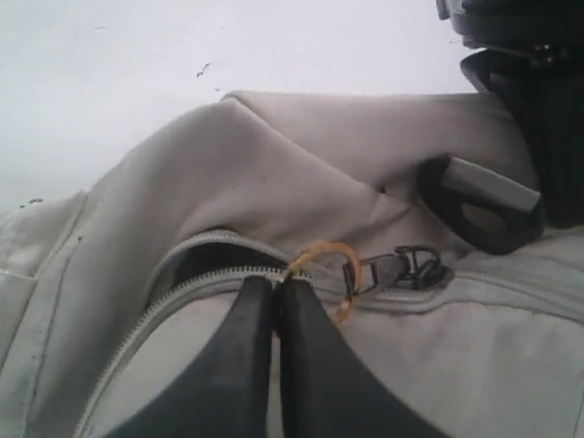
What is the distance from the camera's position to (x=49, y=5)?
0.319m

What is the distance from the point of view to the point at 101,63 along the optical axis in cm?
31.9

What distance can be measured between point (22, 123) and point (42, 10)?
0.079 meters

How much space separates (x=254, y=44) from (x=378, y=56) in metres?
0.096

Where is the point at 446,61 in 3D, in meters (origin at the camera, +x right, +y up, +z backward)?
(0.123, 0.126, -0.401)

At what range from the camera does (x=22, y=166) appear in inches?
11.45

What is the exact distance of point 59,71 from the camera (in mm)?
310

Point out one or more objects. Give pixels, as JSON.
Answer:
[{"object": "gold charm", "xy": [316, 249]}]

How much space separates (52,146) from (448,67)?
295 mm

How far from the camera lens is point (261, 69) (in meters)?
0.349

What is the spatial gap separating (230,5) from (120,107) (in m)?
0.112

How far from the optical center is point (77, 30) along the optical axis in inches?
12.61

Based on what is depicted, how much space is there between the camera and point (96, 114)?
310 millimetres

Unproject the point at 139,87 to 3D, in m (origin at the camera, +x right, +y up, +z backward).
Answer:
(-0.099, 0.085, -0.322)

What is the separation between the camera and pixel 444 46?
40.4 cm
